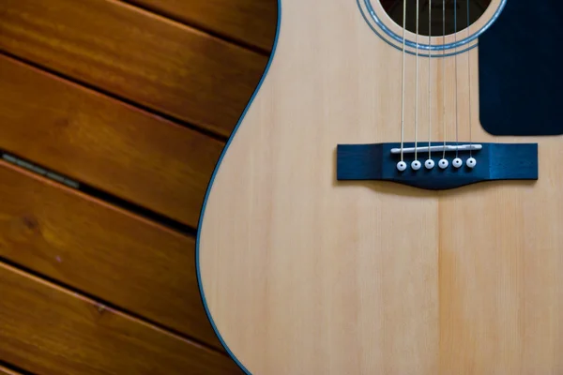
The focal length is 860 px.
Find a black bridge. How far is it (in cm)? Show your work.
Location: (437, 176)
Edges: (336, 165), (537, 165)
Apparent size = 537 - 336 = 201 px
Actual size ≈ 16.5 cm
Distance = focal length * actual size / apparent size = 860 * 16.5 / 201 = 70.6 cm
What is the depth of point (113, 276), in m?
0.925
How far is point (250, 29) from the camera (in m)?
0.929
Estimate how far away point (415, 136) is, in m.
0.713
